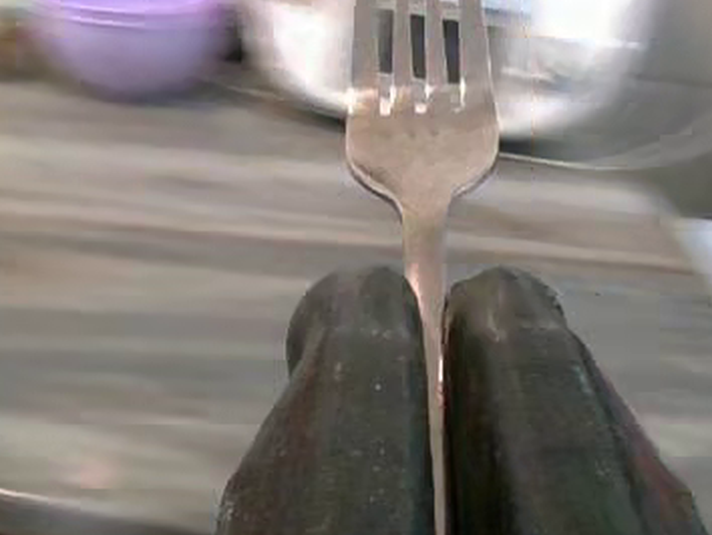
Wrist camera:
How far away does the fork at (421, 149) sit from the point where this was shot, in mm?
124 mm

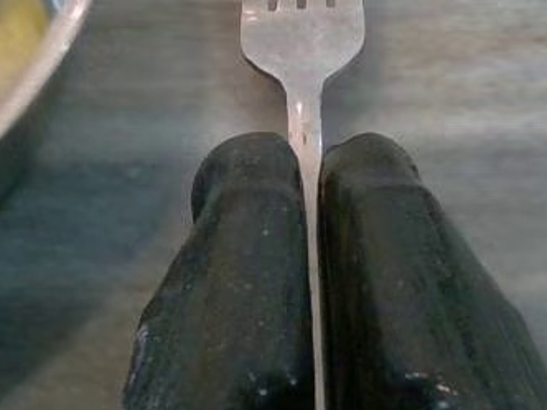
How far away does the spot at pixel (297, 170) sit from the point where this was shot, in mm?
99 mm

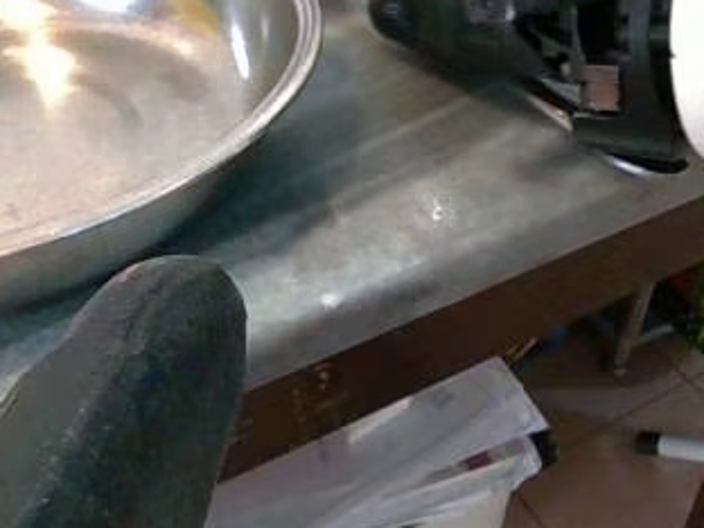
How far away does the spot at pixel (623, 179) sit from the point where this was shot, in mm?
213 mm

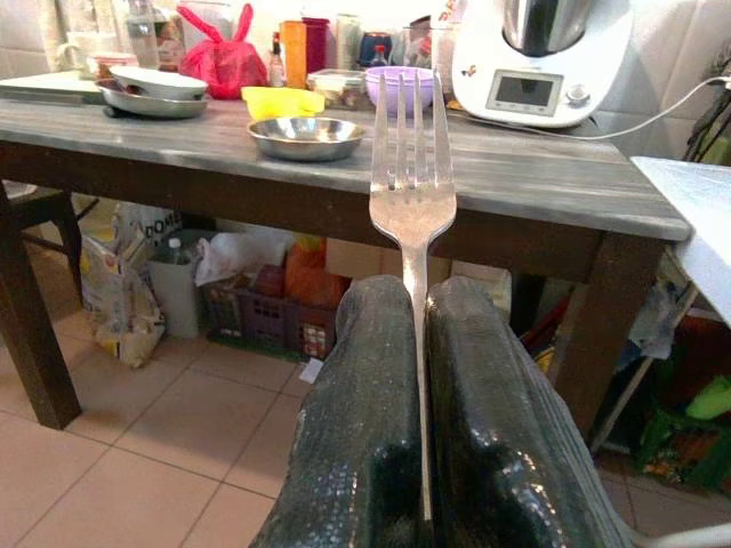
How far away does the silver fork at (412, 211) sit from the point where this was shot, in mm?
127 mm

